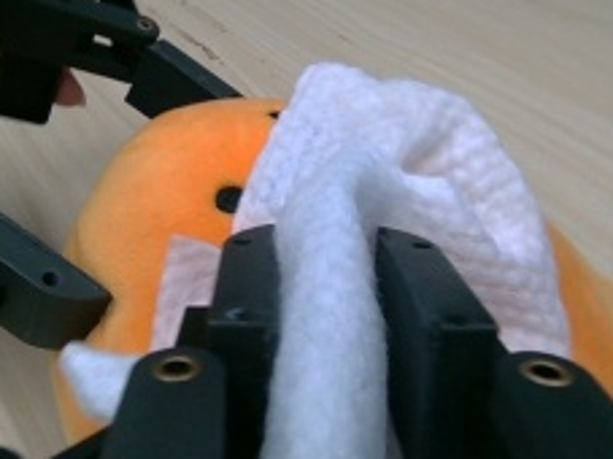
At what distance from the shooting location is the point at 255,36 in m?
0.37

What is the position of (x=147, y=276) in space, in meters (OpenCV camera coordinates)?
(-0.029, 0.009, 0.106)

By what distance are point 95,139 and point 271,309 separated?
242mm

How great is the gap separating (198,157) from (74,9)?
0.08m

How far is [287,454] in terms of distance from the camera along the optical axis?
0.07 meters

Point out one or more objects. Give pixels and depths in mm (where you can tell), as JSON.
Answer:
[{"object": "toy", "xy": [160, 198], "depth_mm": 114}, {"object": "white wipe", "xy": [371, 163]}]

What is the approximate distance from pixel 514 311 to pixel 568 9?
37.8 centimetres

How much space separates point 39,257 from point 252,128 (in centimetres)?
5.1

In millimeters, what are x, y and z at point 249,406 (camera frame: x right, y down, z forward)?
(-7, 22, 73)

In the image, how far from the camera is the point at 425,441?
7.4 cm

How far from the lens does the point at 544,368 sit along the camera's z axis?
7.0 centimetres

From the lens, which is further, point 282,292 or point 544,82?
point 544,82

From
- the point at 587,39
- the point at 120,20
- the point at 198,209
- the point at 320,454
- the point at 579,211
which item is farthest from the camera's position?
the point at 587,39

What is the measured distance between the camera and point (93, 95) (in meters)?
0.32

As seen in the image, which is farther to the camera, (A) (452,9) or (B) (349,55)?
(A) (452,9)

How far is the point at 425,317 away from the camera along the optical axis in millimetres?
72

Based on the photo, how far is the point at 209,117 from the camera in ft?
0.42

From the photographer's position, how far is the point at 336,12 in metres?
0.40
